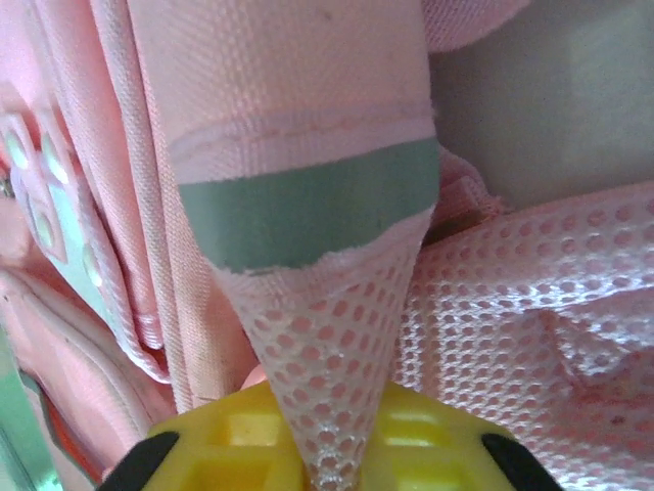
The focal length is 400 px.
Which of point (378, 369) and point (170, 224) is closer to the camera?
point (378, 369)

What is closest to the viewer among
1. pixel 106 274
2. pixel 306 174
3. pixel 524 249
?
pixel 306 174

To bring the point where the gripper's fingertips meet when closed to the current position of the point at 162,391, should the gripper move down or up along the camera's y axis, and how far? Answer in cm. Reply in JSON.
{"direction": "down", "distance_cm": 2.2}

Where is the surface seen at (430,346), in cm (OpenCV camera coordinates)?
(2.5, 2.4, 9.4)

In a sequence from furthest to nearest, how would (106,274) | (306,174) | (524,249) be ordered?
(106,274)
(524,249)
(306,174)

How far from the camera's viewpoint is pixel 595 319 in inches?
3.02

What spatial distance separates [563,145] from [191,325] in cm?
8.8

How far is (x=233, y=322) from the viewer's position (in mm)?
96

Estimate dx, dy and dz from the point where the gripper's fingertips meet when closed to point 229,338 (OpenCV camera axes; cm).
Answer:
(-2.4, -1.2, 0.2)

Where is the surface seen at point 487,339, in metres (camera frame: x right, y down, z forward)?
(0.037, 0.021, 0.089)

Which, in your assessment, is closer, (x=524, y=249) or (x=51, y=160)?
(x=524, y=249)

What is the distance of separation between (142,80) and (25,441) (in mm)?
647

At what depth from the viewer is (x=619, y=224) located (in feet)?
0.228

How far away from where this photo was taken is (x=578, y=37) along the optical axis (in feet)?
0.223

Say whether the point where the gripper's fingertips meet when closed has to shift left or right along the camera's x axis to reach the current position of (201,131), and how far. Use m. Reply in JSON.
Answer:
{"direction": "left", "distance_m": 0.018}

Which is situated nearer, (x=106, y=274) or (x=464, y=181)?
(x=464, y=181)

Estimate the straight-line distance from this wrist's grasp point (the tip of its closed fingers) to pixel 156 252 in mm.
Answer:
54

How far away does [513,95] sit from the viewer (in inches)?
3.05

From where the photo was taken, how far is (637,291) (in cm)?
7.2

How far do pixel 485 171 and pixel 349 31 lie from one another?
0.046 meters

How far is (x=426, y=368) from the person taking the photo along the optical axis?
9.6 cm

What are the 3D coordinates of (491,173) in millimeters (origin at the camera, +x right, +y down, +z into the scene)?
(35, -15, 84)

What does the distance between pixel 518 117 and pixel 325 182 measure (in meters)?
0.048

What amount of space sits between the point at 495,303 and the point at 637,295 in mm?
24

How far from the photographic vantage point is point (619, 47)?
0.213ft

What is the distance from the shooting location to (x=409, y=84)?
6.0 cm
